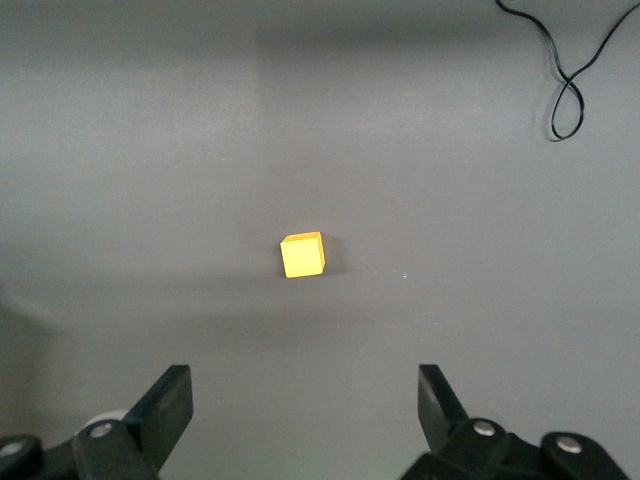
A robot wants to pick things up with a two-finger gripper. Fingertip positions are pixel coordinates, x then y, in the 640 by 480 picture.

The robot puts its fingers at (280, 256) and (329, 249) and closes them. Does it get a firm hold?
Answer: Yes

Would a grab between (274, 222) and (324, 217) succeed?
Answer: No

